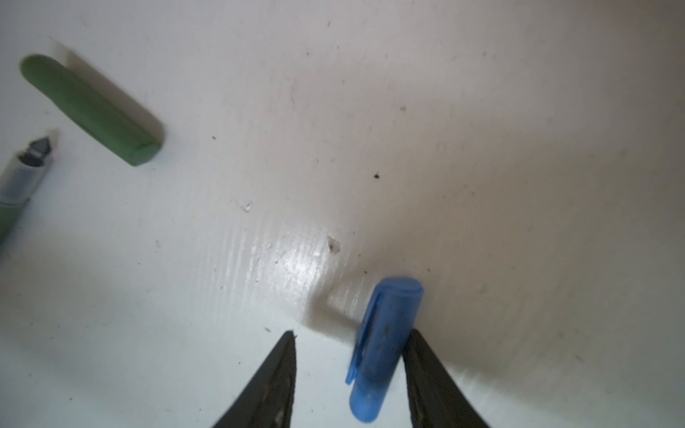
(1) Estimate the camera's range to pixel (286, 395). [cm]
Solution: 8.5
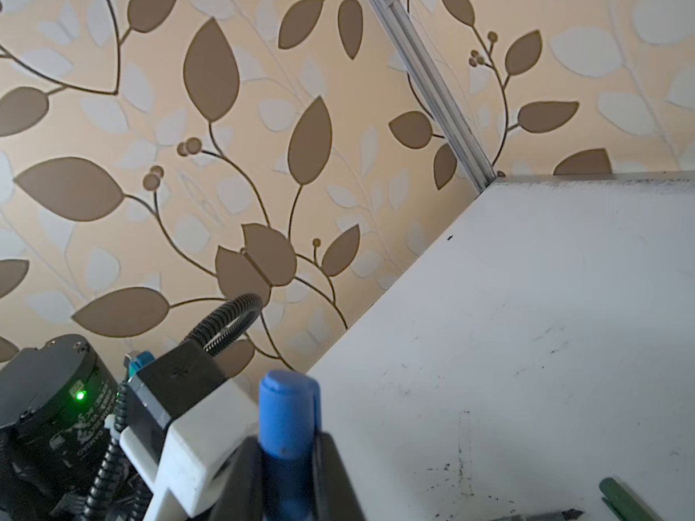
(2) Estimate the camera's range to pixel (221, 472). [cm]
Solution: 12.9
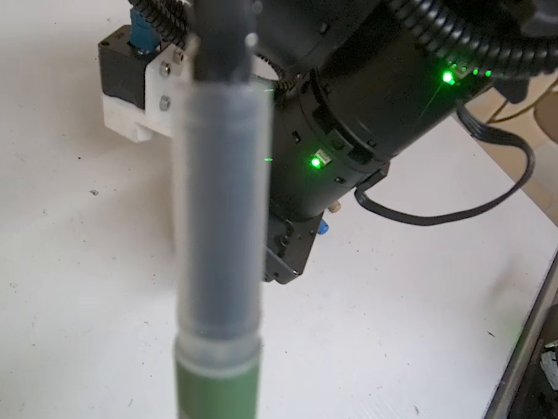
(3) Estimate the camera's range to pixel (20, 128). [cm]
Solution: 28.5
